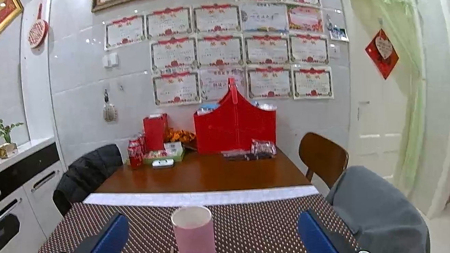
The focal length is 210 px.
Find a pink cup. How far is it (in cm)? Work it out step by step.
Position in the image: (194, 237)
Opposite edges: (175, 239), (214, 231)
Size in the image = sqrt((214 - 175)**2 + (239 - 231)**2) = 40 px
True size ~ 7.7 cm
Distance from the camera = focal length * true size / size in the image = 210 * 7.7 / 40 = 40.4 cm
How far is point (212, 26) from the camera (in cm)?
104.2
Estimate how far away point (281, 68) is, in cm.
111.4
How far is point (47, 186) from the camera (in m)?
1.119
